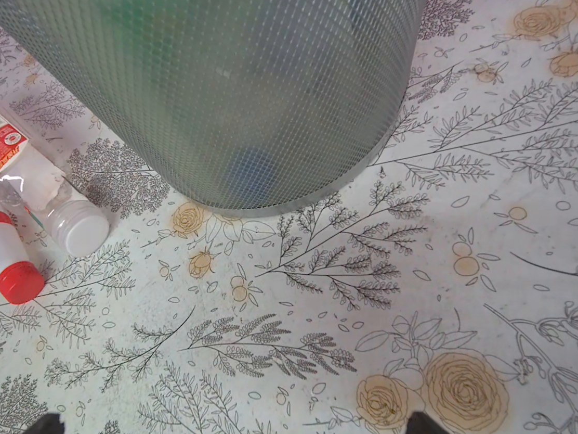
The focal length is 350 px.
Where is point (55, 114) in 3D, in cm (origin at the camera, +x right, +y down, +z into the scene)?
(-25.7, -10.5, 35.3)

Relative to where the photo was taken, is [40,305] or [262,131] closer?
[262,131]

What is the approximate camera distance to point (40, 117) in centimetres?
35.8

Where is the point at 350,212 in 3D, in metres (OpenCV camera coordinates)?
(0.040, -0.003, 0.249)

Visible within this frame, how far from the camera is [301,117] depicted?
0.18m

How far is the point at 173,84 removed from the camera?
0.472 feet

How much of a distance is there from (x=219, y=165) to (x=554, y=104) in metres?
0.22

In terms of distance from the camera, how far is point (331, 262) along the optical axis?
9.34 inches

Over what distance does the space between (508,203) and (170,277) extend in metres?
0.23

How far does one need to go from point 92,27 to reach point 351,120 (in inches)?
5.25

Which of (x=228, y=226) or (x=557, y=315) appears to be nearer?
(x=557, y=315)

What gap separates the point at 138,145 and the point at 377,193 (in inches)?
6.26

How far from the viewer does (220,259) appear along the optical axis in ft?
0.83

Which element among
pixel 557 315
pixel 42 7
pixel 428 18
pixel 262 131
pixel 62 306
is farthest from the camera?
pixel 428 18

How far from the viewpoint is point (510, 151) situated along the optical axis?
24.7cm

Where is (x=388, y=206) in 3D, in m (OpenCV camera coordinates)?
(0.063, -0.006, 0.247)

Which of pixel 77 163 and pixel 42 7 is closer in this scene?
pixel 42 7

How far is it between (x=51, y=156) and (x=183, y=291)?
218 mm

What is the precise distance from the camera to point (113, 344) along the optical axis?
23.9 cm

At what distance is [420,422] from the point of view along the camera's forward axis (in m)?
0.09

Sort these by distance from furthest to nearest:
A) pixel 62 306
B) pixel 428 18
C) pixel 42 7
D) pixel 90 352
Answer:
pixel 428 18 → pixel 62 306 → pixel 90 352 → pixel 42 7

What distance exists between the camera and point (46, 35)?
124 millimetres

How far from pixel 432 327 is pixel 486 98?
0.15 metres
